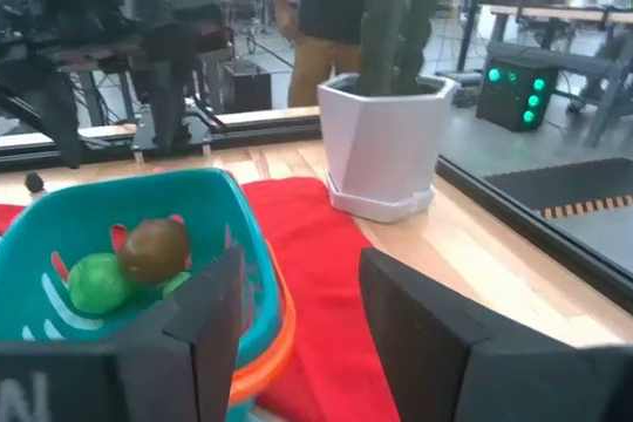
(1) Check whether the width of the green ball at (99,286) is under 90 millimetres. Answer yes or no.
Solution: yes
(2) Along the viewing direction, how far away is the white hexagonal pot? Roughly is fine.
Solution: about 378 millimetres
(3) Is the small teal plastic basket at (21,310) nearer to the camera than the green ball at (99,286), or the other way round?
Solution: the small teal plastic basket
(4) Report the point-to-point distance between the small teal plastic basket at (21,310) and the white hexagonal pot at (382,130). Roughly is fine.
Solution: about 337 millimetres
